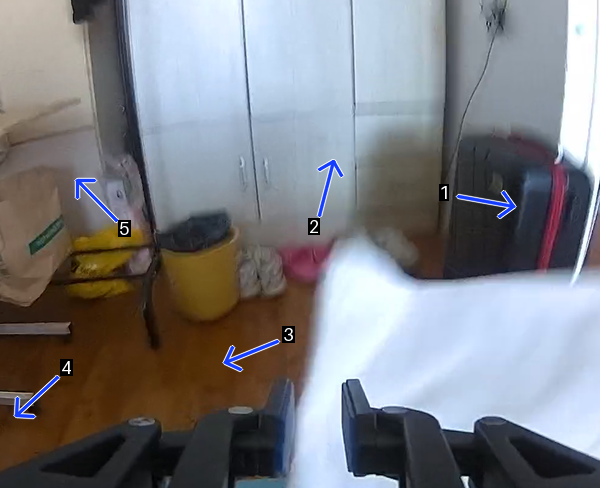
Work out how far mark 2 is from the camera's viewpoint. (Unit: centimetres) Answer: 158 cm.
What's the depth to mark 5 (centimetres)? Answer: About 149 cm from the camera.
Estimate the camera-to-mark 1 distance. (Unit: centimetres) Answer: The camera is 84 cm from mark 1.
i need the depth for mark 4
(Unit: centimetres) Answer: I'd say 96 cm.
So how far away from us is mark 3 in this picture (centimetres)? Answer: Roughly 116 cm from the viewpoint.
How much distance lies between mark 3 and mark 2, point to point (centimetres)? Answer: Looks like 80 cm.
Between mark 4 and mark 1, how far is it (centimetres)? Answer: Around 130 cm, point to point.
